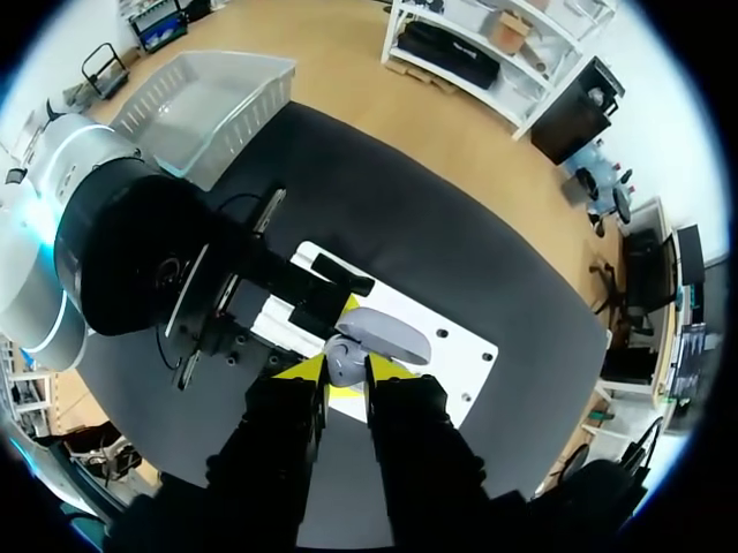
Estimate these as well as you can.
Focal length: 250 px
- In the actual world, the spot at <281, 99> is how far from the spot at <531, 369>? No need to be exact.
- Approximately 59 cm.
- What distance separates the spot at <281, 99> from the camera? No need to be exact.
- Approximately 31 cm.
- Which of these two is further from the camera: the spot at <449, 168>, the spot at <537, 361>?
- The spot at <449, 168>.
